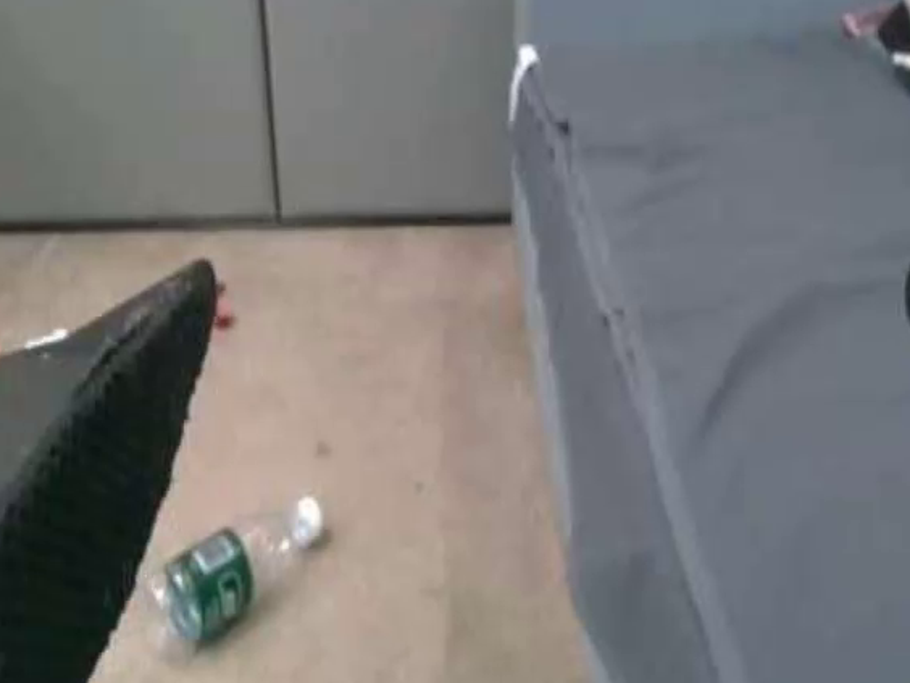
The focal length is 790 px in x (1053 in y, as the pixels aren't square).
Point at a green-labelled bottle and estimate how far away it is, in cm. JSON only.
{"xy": [223, 577], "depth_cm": 69.3}
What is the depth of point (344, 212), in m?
1.381
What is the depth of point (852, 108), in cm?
76.6
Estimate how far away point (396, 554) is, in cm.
79.2
